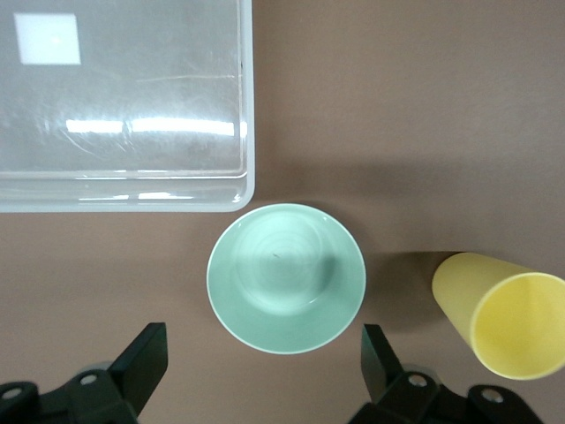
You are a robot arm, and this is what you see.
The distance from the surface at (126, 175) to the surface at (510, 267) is 0.302m.
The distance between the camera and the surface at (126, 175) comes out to 0.283m.
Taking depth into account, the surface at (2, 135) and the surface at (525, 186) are 0.436m apart.
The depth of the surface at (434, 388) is 0.102m.
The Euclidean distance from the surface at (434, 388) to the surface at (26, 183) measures 0.323m.
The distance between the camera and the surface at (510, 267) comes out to 0.240m.
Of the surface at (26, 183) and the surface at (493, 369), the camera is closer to the surface at (493, 369).
